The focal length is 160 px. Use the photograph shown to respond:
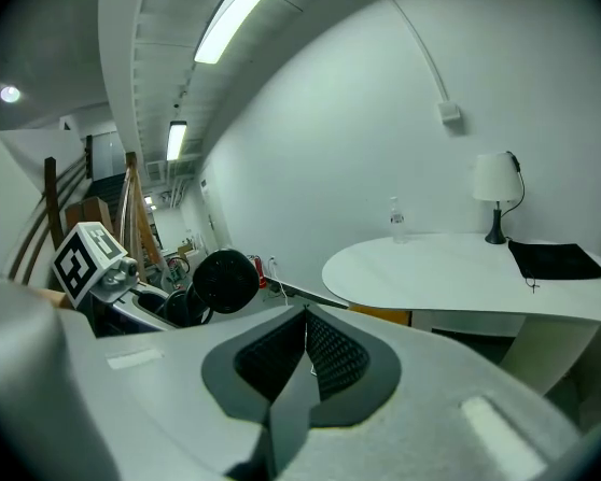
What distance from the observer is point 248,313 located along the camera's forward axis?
173.8 centimetres

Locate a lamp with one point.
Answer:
(493, 182)

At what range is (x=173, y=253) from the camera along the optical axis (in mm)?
4794

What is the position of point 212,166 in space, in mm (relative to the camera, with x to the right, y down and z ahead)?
(-1484, -1217, 2405)

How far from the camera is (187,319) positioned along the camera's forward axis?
0.169 meters

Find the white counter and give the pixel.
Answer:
(473, 283)

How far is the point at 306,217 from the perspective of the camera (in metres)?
1.312

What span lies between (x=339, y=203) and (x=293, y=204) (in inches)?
18.00

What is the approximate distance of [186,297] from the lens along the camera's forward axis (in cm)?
17.7

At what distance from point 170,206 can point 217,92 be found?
4.857 m

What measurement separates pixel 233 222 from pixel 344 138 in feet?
6.836

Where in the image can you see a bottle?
(397,216)

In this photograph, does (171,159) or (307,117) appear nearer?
(307,117)

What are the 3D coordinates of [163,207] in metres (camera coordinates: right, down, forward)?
(-4.673, -1.038, 4.590)

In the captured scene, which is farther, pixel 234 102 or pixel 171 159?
pixel 171 159

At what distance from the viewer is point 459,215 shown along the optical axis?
22.71 inches

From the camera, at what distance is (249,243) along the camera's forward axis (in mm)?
2273

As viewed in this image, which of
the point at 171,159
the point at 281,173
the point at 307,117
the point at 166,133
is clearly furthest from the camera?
the point at 171,159

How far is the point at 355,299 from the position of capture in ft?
1.524

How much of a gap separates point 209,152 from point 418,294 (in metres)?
3.168
